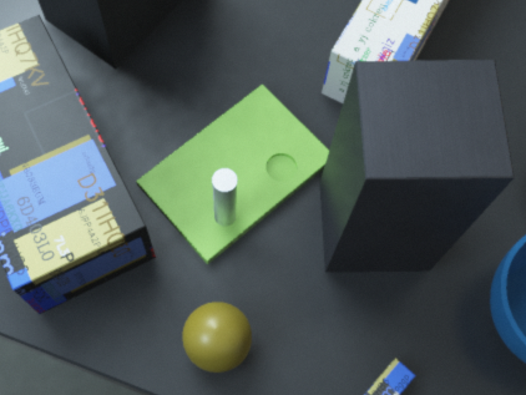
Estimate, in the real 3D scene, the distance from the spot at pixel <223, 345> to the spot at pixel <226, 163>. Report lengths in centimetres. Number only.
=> 15
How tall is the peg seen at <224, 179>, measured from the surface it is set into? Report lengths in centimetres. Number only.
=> 7
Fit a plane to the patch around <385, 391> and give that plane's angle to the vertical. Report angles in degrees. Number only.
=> 90
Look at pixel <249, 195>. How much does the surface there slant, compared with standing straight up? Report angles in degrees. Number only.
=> 90
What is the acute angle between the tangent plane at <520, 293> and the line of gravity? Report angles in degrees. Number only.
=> 90
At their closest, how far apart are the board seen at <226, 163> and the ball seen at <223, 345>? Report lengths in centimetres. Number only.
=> 4
